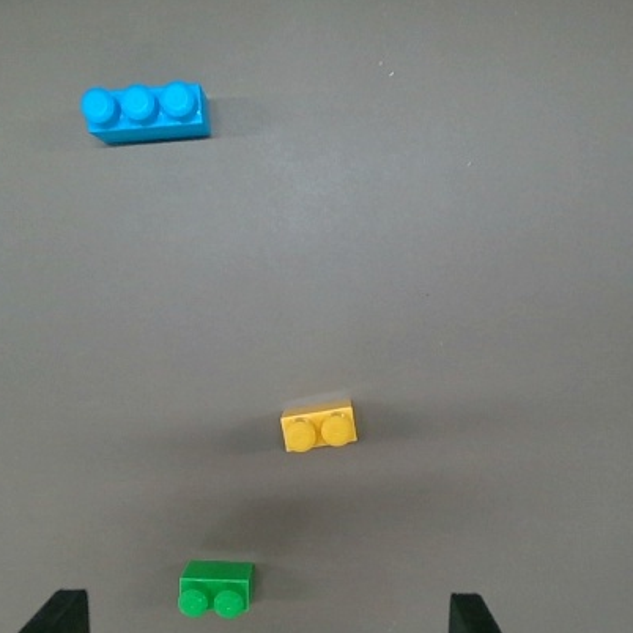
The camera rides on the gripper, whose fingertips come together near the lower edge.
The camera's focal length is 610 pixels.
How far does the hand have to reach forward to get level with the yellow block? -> ~34.9cm
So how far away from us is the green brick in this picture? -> ~54.8cm
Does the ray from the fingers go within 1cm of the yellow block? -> No
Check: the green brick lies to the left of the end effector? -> Yes
